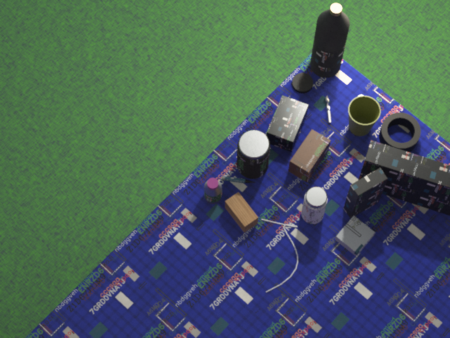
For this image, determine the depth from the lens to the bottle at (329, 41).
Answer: 2.86 m
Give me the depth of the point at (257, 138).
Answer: 2.82 m
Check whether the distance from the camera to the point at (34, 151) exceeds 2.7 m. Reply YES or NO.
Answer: YES
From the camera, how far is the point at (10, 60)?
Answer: 3.85 m
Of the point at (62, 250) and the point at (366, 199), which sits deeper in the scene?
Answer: The point at (62, 250)
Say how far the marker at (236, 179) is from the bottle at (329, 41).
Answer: 0.45 m
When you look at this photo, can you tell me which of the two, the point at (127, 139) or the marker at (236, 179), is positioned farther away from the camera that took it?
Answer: The point at (127, 139)
